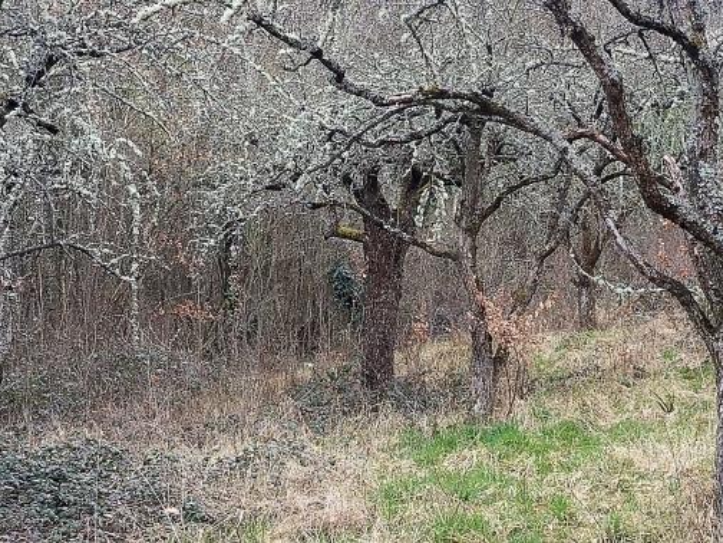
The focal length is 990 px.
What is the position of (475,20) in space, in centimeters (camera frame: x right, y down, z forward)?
(111, -246, 990)

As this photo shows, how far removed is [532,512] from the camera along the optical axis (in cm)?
615

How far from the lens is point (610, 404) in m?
10.0

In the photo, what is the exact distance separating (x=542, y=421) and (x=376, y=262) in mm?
3733

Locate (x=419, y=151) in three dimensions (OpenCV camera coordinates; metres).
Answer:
(0.63, -1.33, 11.10)

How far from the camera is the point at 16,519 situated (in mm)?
6014

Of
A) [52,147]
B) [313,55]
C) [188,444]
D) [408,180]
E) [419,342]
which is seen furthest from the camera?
[419,342]

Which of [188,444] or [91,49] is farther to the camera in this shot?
[188,444]

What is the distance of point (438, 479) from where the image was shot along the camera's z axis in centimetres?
724

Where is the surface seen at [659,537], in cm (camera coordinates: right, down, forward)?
(154, 139, 535)

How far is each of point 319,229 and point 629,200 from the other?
557 cm

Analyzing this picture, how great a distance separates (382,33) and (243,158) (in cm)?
258

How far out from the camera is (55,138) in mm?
6994

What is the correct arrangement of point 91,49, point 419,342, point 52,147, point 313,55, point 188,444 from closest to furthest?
1. point 313,55
2. point 91,49
3. point 52,147
4. point 188,444
5. point 419,342

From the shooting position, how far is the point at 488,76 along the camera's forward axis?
353 inches

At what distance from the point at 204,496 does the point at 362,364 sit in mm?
6315

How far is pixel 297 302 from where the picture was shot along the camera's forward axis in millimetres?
17763

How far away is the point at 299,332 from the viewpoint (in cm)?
1767

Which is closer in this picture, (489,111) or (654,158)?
(489,111)

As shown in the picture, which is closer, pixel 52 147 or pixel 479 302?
pixel 52 147

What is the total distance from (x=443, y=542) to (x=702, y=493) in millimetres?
1460

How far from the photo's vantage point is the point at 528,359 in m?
13.9

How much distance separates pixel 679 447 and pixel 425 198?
6.42 metres
